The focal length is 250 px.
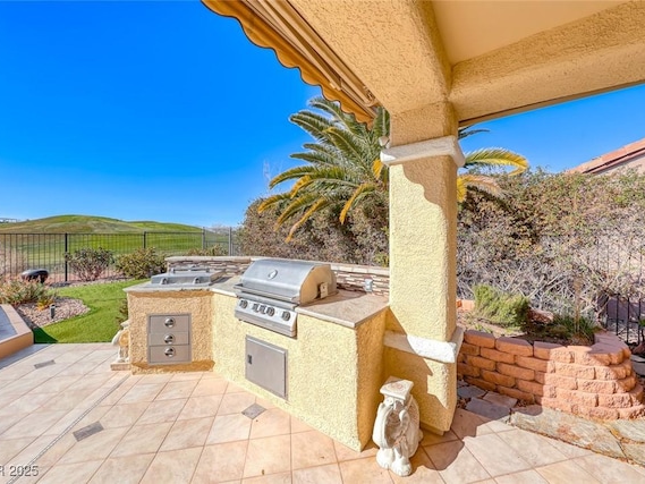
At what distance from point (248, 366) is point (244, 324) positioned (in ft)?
1.81

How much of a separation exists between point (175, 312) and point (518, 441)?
14.9 ft

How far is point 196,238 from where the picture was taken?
497 inches

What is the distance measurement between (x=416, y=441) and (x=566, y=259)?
457 centimetres

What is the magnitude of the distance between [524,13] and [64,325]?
926 cm

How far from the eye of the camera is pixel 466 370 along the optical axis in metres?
3.50

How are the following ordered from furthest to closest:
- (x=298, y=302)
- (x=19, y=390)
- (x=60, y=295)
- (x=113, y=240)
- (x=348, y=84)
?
(x=113, y=240), (x=60, y=295), (x=19, y=390), (x=298, y=302), (x=348, y=84)

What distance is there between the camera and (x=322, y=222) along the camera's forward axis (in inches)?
332

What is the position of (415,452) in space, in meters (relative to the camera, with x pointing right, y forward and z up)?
(0.95, 2.44, -2.12)

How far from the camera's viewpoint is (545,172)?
17.3 ft

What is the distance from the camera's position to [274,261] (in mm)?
3469

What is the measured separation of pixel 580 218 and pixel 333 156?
643 centimetres

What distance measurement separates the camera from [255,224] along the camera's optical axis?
34.3 ft

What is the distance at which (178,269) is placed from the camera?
15.2ft

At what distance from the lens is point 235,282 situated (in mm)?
4084

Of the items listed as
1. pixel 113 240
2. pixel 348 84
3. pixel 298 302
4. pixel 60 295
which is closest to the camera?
pixel 348 84

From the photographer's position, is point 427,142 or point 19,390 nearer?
point 427,142

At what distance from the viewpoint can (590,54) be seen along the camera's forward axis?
1.66 m

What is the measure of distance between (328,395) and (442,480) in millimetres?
1222

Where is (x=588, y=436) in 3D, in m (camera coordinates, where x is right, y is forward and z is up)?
(2.81, 2.44, -2.05)

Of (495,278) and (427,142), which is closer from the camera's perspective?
(427,142)

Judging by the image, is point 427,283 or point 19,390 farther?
point 19,390

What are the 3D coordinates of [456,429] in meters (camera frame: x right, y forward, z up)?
(1.51, 2.68, -2.08)
